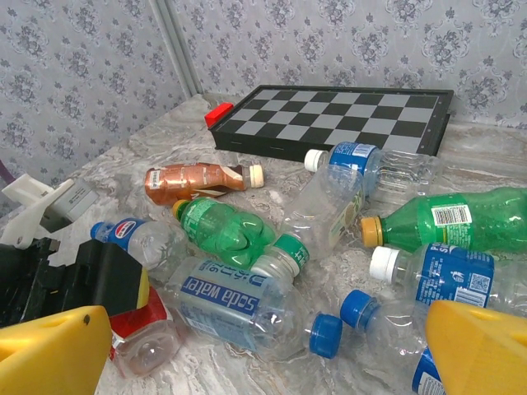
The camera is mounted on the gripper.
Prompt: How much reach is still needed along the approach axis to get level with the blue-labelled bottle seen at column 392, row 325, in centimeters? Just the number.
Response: 10.2

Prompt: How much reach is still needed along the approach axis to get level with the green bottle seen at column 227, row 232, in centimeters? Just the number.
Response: 22.8

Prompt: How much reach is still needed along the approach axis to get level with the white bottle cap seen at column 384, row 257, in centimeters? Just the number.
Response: 16.3

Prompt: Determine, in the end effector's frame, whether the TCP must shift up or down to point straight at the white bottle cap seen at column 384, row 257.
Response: down

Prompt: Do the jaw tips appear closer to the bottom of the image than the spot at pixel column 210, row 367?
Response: no

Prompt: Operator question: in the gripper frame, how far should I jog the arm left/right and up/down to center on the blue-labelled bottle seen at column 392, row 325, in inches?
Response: right 3.7 / down 4.4

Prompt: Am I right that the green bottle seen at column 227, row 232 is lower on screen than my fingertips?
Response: no

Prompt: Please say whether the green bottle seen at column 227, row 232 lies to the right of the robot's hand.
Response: no

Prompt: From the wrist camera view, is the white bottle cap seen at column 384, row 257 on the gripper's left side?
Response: no

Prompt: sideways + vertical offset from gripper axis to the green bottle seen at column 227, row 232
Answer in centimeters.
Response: left 4.0 / down 10.9

